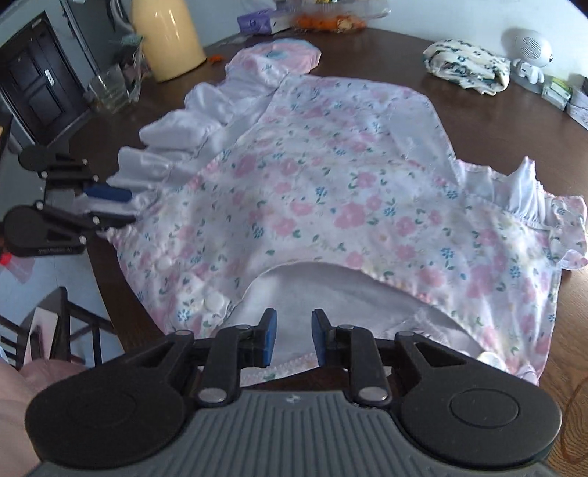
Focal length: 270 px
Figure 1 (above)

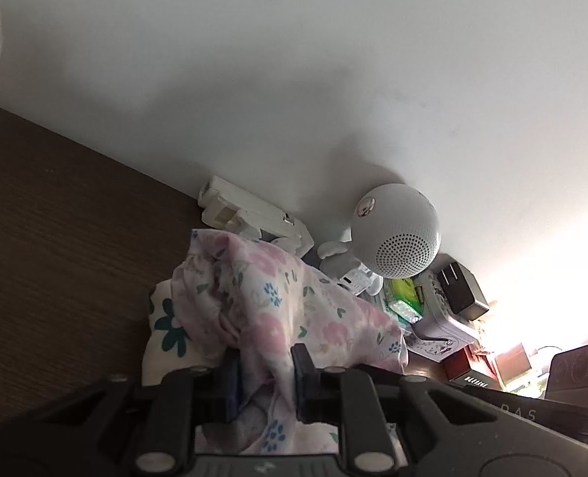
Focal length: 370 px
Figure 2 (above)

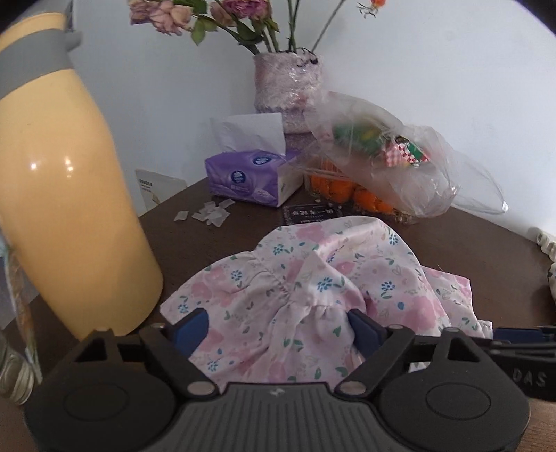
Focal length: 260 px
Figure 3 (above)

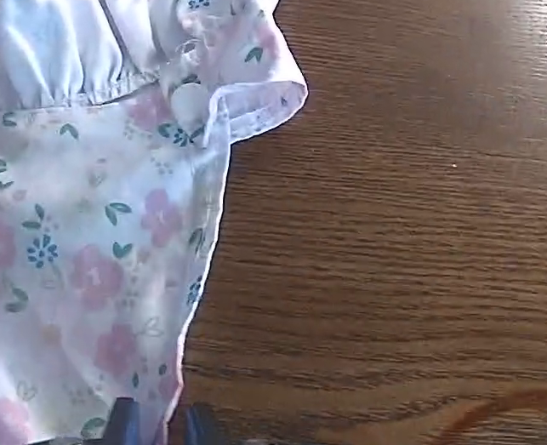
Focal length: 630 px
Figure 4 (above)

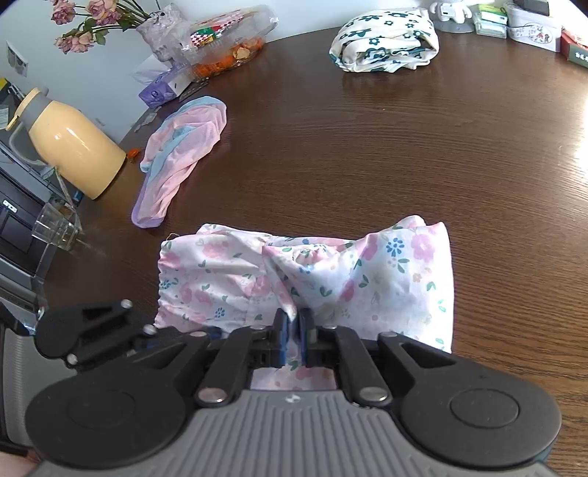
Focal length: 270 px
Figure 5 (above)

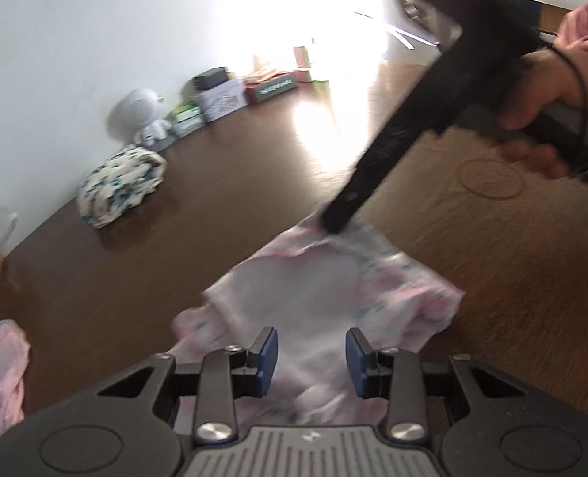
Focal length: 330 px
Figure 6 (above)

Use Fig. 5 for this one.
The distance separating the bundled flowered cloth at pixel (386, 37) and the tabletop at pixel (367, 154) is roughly eighteen centimetres.
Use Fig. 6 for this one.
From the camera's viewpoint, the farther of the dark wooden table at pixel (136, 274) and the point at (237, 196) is the point at (237, 196).
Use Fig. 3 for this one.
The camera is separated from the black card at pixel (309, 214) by thirty-eight centimetres.
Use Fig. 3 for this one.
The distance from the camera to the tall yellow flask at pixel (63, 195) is fourteen centimetres.
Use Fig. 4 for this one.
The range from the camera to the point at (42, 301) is eighteen centimetres.
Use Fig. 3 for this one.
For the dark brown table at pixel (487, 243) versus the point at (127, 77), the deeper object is the point at (127, 77).
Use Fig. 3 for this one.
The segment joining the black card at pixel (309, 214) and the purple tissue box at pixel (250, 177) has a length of eleven centimetres.
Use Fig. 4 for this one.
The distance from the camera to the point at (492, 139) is twenty-one centimetres.
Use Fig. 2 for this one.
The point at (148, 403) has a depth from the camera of eight centimetres.
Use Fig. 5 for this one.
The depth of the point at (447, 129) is twenty-two centimetres.
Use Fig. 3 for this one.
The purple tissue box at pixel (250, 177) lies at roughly thirty-eight centimetres from the camera.
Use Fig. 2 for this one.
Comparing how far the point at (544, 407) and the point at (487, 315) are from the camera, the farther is the point at (487, 315).
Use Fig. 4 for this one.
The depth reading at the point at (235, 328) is eighteen centimetres.
